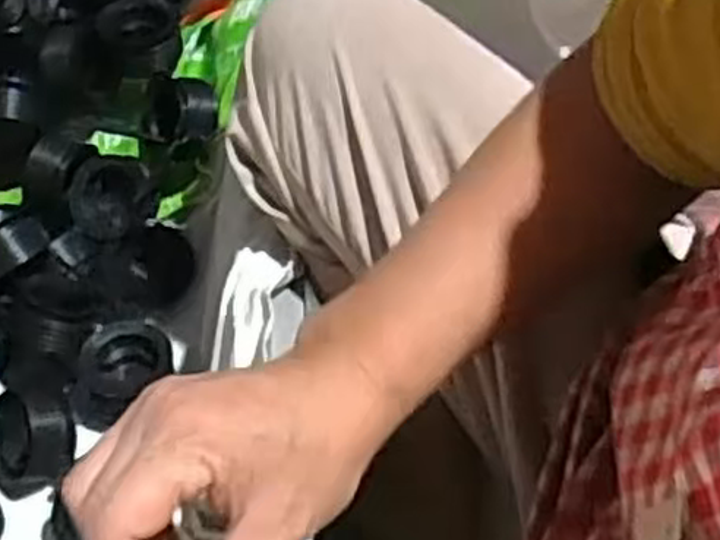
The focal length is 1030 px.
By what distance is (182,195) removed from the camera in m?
0.728

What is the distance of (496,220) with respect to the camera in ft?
1.292

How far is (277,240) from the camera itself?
58.5 centimetres

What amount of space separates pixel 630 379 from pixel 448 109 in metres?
0.211

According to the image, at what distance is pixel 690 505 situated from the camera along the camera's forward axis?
0.925ft

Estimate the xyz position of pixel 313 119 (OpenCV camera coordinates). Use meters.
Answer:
(-0.025, -0.077, 0.521)

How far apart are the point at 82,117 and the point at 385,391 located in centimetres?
42.7

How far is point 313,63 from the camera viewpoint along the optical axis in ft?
1.690

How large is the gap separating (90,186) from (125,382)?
0.144m

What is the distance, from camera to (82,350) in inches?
25.87

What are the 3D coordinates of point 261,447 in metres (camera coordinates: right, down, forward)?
(-0.034, 0.057, 0.340)

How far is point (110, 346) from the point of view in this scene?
662 millimetres

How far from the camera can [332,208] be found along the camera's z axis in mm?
535

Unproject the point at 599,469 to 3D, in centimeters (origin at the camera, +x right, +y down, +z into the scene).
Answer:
(9.4, 7.9, 43.9)

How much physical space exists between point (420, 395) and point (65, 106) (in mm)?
435

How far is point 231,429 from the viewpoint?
1.108ft
